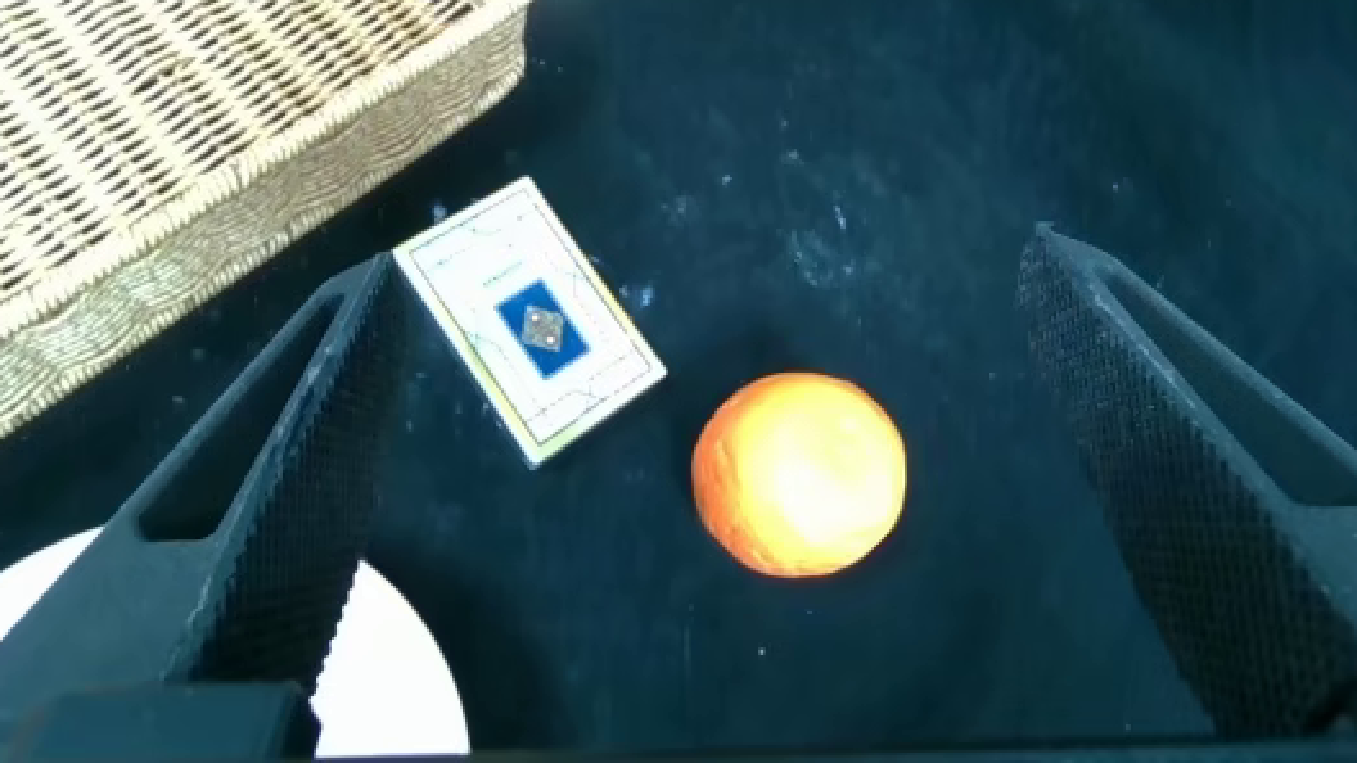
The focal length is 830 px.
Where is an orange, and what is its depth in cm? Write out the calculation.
Location: (800, 453)
Edges: (694, 486), (903, 463)
Apparent span = sqrt((903 - 694)**2 + (486 - 463)**2) = 210 px
Actual span ~ 7.0 cm
Distance = focal length * actual span / apparent span = 830 * 7.0 / 210 = 27.7 cm
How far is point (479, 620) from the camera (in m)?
0.289
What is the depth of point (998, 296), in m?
0.375
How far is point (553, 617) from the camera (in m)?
0.295
